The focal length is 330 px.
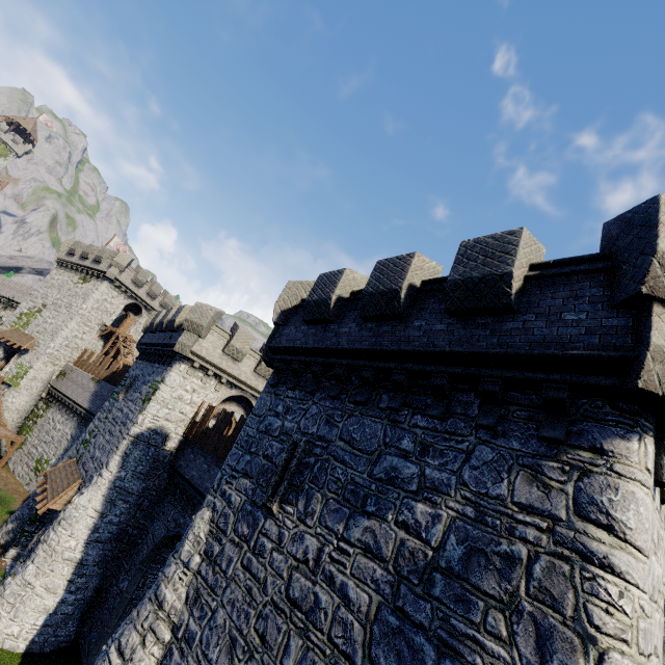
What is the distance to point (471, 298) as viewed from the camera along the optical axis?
668cm

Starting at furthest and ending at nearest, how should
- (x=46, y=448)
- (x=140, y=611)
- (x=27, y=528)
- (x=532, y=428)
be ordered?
(x=46, y=448), (x=27, y=528), (x=140, y=611), (x=532, y=428)

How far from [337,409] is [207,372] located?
14.0 m

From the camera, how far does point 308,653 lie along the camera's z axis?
5727 millimetres

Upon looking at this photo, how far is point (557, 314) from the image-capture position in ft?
18.7

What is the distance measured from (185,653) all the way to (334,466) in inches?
206

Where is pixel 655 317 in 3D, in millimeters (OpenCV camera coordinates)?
(4488, -210, 4625)

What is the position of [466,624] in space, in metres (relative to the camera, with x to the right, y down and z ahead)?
(1.85, 4.04, 4.60)

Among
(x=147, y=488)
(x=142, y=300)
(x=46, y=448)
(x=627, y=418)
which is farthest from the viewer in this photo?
(x=142, y=300)

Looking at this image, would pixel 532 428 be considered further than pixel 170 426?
No

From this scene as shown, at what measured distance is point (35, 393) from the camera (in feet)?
110

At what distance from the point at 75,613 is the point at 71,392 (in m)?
22.4

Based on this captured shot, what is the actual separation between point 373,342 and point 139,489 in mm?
16822

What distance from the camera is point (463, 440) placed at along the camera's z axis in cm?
604

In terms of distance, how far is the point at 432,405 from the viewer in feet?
21.9

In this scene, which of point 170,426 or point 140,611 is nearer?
point 140,611

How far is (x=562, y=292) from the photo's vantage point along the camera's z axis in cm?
588

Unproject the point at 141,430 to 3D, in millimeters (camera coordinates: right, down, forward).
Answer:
(-10349, 5329, 18047)

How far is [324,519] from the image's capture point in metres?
7.01

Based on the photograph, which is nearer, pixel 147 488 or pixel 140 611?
pixel 140 611

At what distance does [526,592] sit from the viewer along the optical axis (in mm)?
4391

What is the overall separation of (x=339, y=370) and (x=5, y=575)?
23291 millimetres

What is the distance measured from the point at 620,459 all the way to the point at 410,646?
4011 mm
